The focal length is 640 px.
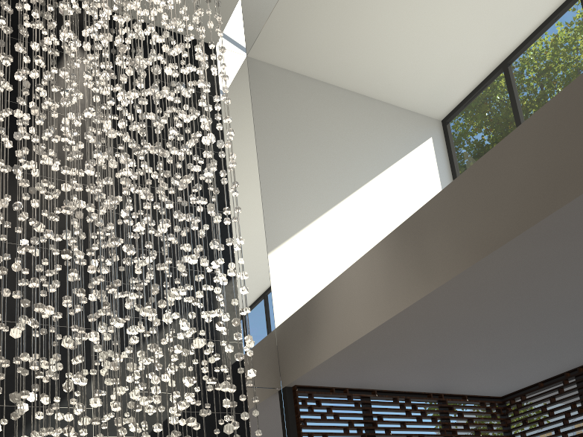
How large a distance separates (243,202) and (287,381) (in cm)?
158

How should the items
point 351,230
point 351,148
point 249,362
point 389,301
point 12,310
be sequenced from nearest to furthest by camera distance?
1. point 389,301
2. point 12,310
3. point 249,362
4. point 351,230
5. point 351,148

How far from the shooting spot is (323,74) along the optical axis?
21.9 ft

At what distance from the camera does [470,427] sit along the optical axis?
18.0 feet

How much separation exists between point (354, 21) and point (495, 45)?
1417mm

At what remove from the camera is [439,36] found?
21.2 ft

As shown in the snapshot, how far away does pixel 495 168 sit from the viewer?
129 inches

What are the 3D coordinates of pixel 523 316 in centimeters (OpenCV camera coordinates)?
(144, 59, 396)

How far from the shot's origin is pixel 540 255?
3254mm

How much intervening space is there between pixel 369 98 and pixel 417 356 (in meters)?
3.32

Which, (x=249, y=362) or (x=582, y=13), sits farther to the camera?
(x=582, y=13)

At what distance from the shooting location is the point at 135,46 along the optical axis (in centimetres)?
579

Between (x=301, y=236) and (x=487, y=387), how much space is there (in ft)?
6.78

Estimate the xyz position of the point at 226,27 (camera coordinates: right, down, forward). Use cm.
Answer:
(-55, -155, 612)

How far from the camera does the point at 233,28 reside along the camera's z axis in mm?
6133

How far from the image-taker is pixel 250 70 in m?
6.33

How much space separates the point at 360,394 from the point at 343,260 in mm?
1277

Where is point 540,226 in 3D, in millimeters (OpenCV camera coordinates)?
(1127, 38, 3000)

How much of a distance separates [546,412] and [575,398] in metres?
0.27

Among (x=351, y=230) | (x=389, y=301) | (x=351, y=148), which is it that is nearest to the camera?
(x=389, y=301)

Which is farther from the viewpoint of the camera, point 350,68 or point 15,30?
point 350,68

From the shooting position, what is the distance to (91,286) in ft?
10.8

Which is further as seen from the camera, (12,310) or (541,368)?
(541,368)
